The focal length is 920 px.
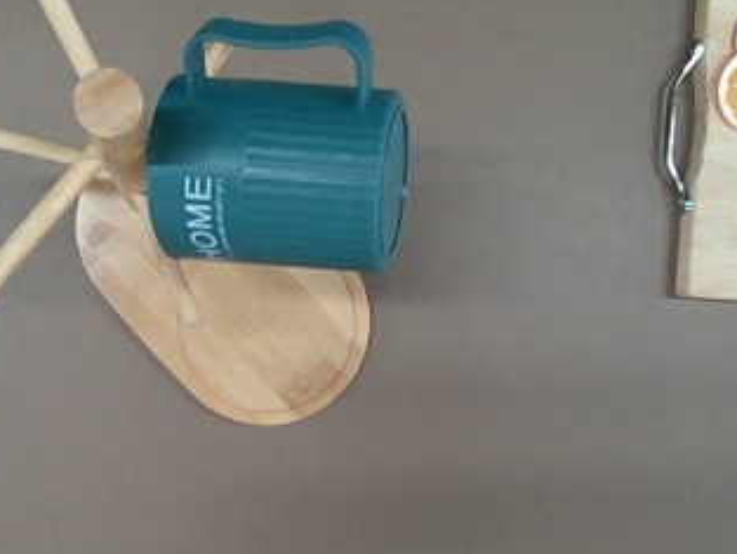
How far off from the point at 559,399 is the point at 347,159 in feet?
1.159

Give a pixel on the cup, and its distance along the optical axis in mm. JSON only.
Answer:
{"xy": [283, 180], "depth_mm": 364}

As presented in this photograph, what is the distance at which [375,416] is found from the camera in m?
0.629

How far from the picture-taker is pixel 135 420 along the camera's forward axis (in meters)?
0.596

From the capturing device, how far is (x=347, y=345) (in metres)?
0.616

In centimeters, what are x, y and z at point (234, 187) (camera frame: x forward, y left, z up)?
(36.5, 5.4, 3.5)

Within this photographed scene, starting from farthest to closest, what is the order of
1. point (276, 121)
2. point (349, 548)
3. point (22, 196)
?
point (349, 548) > point (22, 196) > point (276, 121)

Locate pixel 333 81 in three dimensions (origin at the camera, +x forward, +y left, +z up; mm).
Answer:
(629, 25, 129)

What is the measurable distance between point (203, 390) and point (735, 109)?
41.0 centimetres

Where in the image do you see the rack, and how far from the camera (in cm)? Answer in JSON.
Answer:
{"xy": [250, 310], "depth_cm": 60.4}

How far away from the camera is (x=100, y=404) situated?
0.591 meters

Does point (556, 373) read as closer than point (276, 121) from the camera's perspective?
No

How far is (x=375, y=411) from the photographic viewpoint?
629mm

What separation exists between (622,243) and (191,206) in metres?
0.388

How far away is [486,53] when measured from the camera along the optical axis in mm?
651

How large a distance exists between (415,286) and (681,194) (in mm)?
197

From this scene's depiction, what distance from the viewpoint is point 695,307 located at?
679 mm

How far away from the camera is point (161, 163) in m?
0.364

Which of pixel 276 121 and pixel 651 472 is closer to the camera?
pixel 276 121
